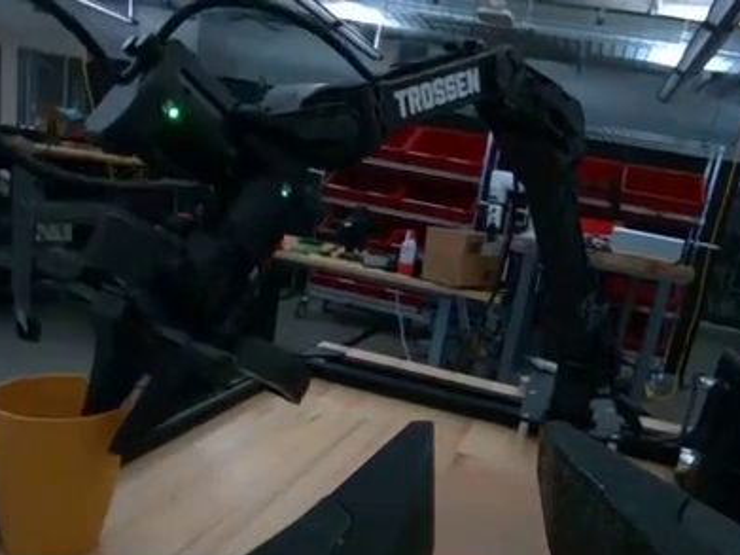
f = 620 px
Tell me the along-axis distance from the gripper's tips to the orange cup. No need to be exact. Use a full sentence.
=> Along the gripper's pointing direction, the orange cup lies ahead of the fingertips by 215 mm.
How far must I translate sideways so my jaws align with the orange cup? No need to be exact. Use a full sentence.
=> Taken left-right from the claw, the orange cup is located 238 mm left.
